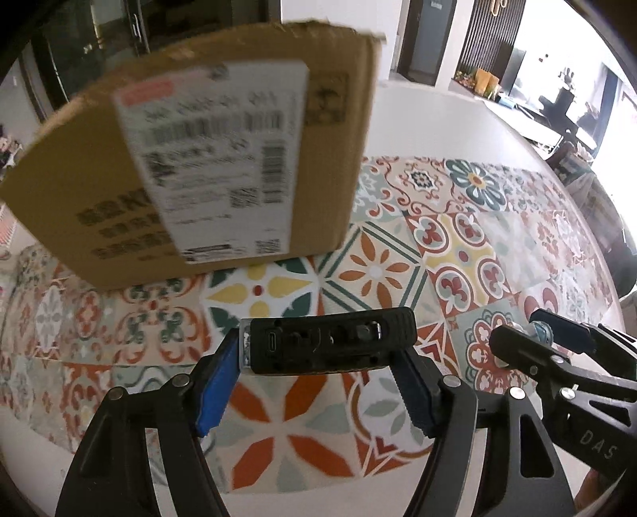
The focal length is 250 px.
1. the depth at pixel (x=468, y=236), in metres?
0.210 m
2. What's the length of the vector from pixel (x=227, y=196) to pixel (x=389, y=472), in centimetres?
20.1 cm
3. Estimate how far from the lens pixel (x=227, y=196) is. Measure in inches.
4.5 in
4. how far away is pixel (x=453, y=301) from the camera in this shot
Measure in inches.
7.1 in
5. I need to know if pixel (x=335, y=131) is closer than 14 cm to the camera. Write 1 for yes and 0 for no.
1
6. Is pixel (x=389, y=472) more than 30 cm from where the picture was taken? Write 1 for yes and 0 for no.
0
